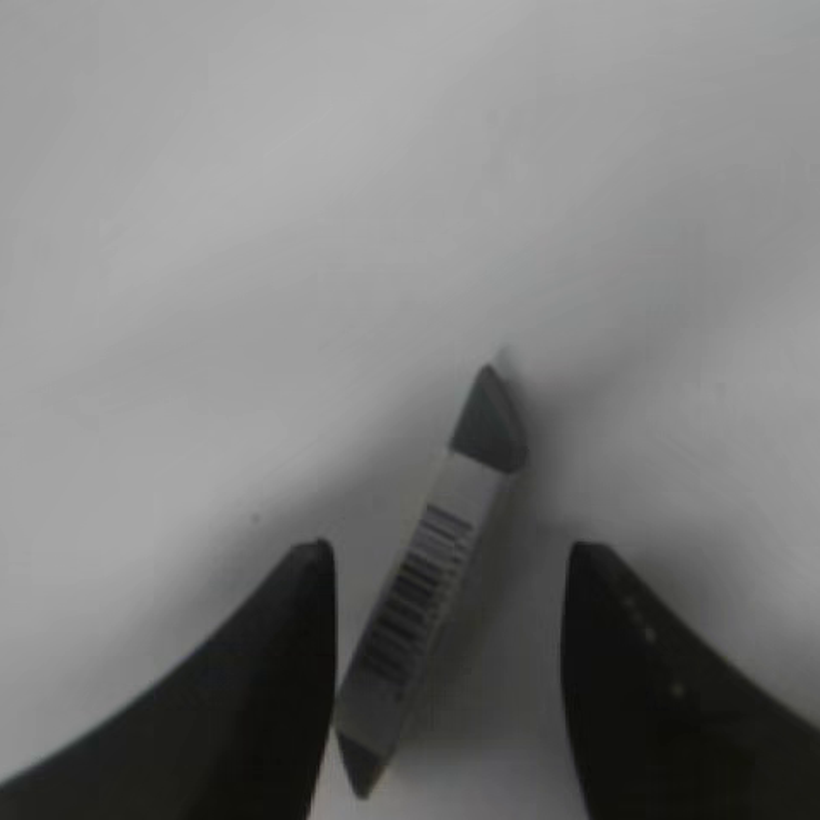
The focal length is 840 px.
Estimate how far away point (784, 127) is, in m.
0.126
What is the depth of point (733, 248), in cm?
12.6
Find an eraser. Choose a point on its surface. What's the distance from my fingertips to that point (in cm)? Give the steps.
Where the fingertips would meet: pixel (446, 628), depth ≈ 12.0 cm
Eraser: pixel (431, 590), depth ≈ 12.2 cm
Forward = object depth − fingertip depth = 12.2 − 12.0 = 0.2 cm
Right of the fingertips ≈ -0.2 cm
Down from the fingertips ≈ -0.5 cm
Straight-line distance = √(forward² + right² + down²) = √(0.2² + (-0.2)² + (-0.5)²) = 0.6 cm
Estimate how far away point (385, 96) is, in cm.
14.1
